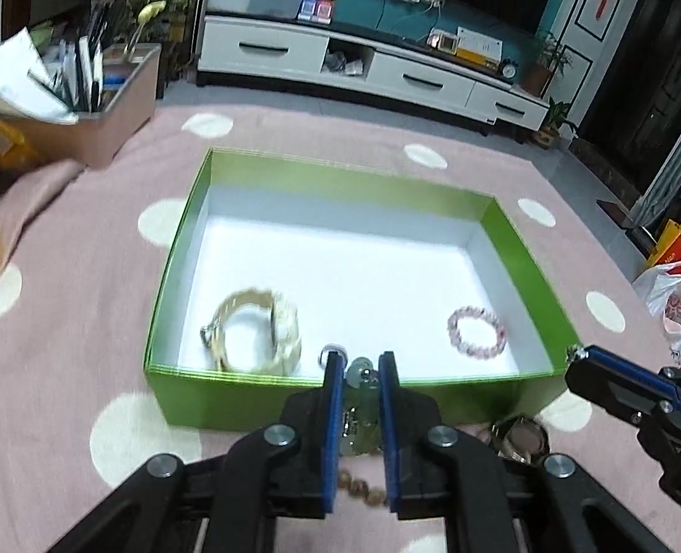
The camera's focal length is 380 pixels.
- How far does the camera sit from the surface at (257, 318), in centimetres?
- 27.5 centimetres
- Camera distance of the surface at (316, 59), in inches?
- 63.3 inches
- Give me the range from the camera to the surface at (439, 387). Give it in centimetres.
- 18.9 centimetres
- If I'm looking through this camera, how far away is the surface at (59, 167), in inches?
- 12.0 inches
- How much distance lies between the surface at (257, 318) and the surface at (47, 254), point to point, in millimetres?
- 199 millimetres
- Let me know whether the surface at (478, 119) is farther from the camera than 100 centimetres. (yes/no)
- Yes
